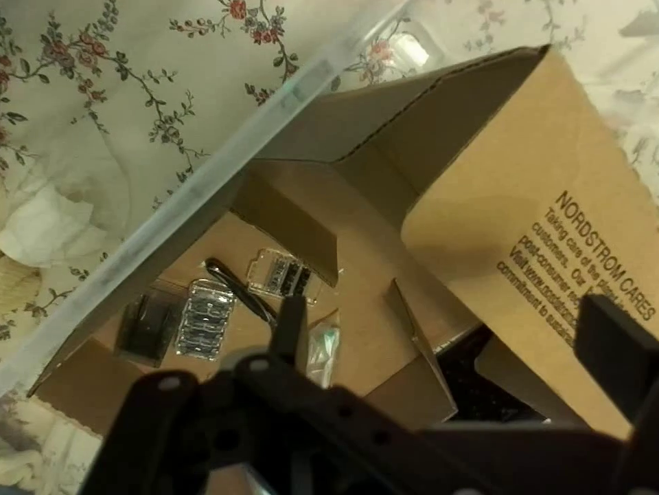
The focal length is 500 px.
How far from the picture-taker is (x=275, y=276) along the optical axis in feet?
1.59

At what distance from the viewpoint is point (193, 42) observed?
1.374 feet

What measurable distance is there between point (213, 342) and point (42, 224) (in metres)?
0.19

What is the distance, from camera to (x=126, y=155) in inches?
17.76

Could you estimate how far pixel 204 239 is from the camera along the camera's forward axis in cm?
46.7

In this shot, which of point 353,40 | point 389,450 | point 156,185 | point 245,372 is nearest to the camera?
point 389,450

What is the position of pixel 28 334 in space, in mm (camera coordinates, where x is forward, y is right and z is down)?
(513, -297, 86)

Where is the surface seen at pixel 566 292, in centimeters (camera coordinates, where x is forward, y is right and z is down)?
(20.2, 9.7, 1.8)

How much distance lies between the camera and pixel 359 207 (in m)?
0.47

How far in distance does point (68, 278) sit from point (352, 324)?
0.914 ft

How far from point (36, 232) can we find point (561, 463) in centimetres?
45.6

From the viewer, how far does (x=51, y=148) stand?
44.9cm

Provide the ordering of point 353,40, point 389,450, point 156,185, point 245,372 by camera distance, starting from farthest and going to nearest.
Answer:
point 156,185, point 353,40, point 245,372, point 389,450

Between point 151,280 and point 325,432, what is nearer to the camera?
point 325,432

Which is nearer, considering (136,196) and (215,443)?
(215,443)

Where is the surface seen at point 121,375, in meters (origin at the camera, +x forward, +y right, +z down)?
(0.501, -0.203, 0.125)

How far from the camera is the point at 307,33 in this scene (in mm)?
417

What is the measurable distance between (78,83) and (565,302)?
41.5cm

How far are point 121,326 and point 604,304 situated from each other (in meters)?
0.45

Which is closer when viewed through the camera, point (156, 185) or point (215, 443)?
point (215, 443)

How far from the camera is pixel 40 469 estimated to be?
0.57m

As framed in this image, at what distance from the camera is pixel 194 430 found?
10.8 cm

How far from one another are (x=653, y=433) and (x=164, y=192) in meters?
0.44
